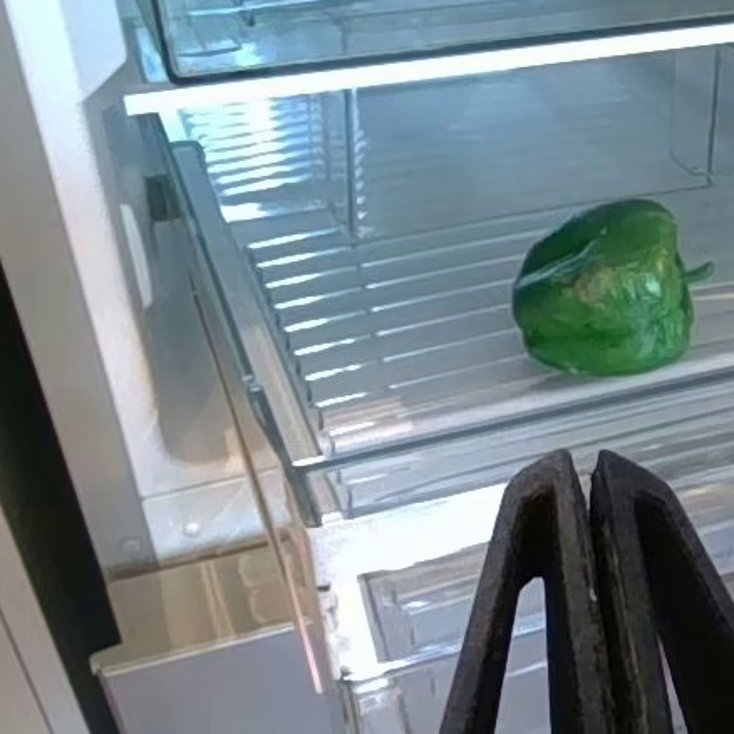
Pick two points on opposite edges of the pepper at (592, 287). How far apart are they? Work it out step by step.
Physical size ≈ 8.3 cm
Endpoints: (513, 287), (689, 287)
Size in pixels = 689 - 513 = 176 px
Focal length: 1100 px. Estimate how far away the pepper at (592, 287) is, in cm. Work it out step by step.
Depth = focal length · physical size / size in pixels = 1100 · 8.3 / 176 = 51.9 cm
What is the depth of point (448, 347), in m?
0.560
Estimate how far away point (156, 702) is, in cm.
51.4
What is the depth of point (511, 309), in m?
0.537
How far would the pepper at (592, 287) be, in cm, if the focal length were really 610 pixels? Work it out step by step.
Depth = focal length · physical size / size in pixels = 610 · 8.3 / 176 = 28.8 cm
